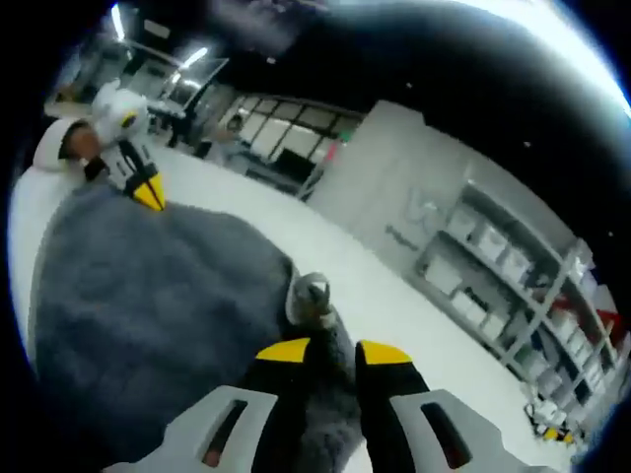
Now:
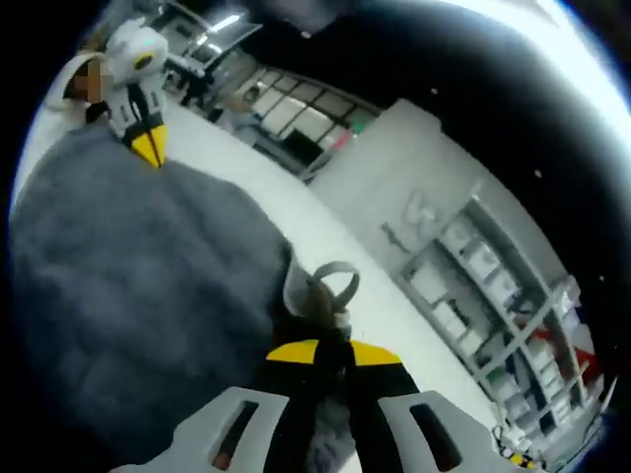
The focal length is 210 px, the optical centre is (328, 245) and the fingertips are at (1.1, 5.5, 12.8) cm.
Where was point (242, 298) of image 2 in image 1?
[251, 312]
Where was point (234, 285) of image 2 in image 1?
[242, 302]
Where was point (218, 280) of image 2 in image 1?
[227, 299]
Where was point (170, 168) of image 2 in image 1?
[171, 209]
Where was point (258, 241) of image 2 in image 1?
[261, 262]
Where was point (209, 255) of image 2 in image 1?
[217, 279]
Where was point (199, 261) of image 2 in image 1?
[208, 286]
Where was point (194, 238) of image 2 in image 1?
[202, 267]
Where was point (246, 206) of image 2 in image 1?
[247, 232]
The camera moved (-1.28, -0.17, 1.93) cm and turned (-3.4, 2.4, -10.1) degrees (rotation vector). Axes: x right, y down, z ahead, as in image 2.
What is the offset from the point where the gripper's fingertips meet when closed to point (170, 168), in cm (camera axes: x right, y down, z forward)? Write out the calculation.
Match in image 1: (171, 209)
Lens distortion: too large to triangulate
Depth by eye ≈ 18.0 cm
Right of the camera ≈ -18.6 cm
Down from the camera ≈ -9.1 cm
From the fingertips = (right, down, depth) - fingertips = (-18.6, -9.1, 18.0) - (1.1, 5.5, 12.8) = (-19.7, -14.6, 5.2) cm
Would closing now pinch that exact spot? no
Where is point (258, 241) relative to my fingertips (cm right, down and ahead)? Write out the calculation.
Match in image 1: (261, 262)
Lens distortion: small
Corrected for the turn = (261, 262) rotated by (3.4, -2.4, 10.1) degrees = (250, 237)
Shift in x = 250 - 258 = -8 px, too small to triangulate
Depth by eye ≈ 22.7 cm
Right of the camera ≈ -7.9 cm
Down from the camera ≈ -0.4 cm
From the fingertips = (right, down, depth) - fingertips = (-7.9, -0.4, 22.7) - (1.1, 5.5, 12.8) = (-9.0, -5.9, 9.9) cm
Would closing now pinch that exact spot? no
